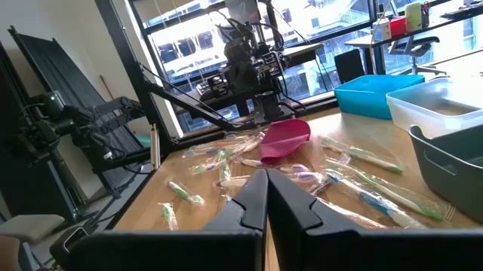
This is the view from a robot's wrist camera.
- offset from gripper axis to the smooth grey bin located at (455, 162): Right by 202 millimeters, down by 58 millimeters.
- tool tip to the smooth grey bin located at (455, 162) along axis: 128 millimeters.
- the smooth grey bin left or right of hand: Right.
